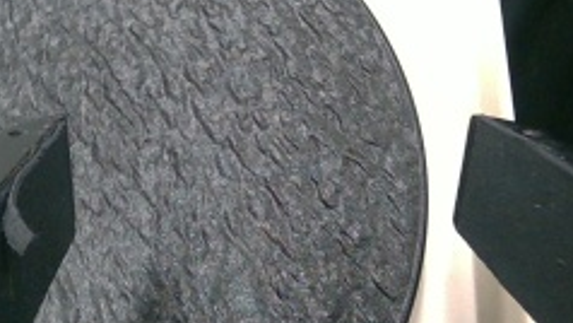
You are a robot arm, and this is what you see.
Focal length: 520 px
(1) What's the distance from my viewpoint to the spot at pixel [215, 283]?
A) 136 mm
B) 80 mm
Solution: A)
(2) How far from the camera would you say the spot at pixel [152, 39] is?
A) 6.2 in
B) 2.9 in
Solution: A)
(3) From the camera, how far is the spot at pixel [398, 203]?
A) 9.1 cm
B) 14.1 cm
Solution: B)
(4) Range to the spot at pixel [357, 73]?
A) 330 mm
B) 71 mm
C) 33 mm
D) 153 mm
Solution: D)
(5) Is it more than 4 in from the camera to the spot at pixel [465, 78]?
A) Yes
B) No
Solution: A)
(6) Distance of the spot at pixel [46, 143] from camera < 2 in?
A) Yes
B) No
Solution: B)
